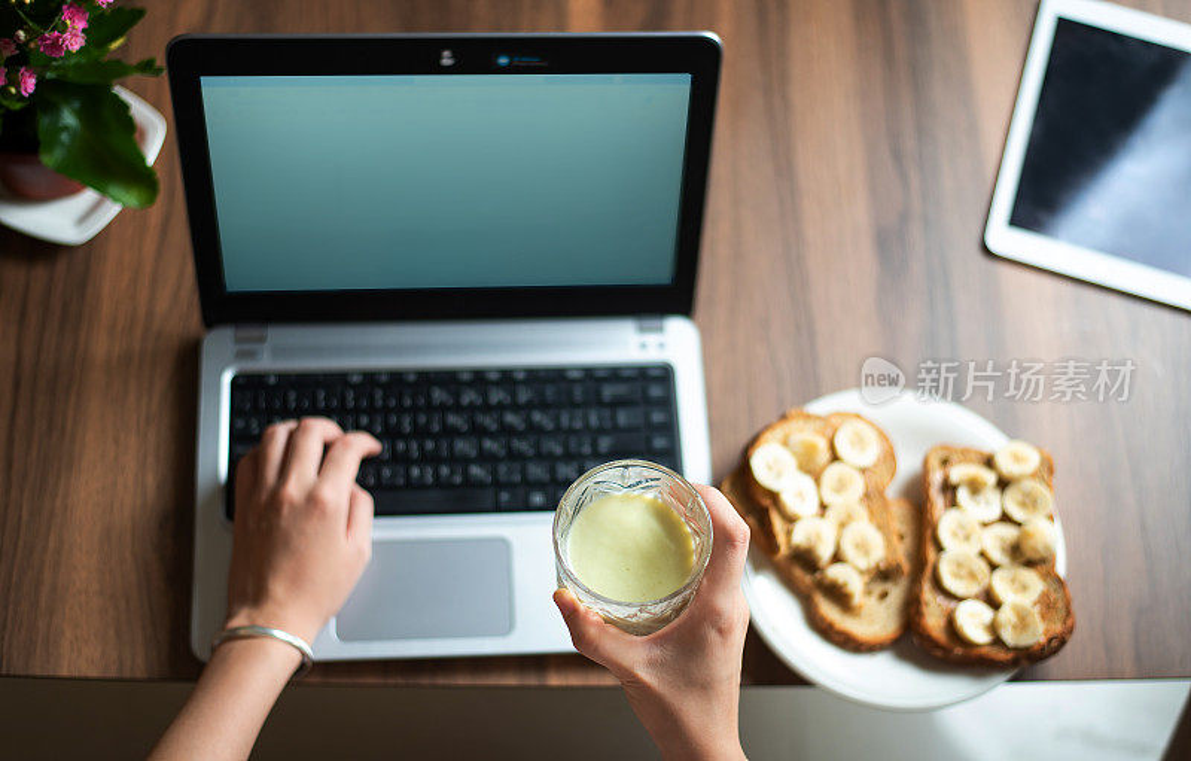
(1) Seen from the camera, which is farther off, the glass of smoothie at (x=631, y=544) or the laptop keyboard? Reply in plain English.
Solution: The laptop keyboard, by depth.
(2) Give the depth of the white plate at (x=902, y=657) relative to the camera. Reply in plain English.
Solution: 95.9 cm or so.
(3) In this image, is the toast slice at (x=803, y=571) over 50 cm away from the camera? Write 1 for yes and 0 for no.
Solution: 1
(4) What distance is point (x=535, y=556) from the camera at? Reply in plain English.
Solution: 98.0 cm or so.
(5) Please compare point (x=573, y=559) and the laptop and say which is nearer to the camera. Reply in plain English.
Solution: Looks like point (x=573, y=559).
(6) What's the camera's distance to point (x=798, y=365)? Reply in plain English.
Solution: The depth is 106.4 cm.
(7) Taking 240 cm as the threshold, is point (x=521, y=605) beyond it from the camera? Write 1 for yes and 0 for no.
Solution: 0
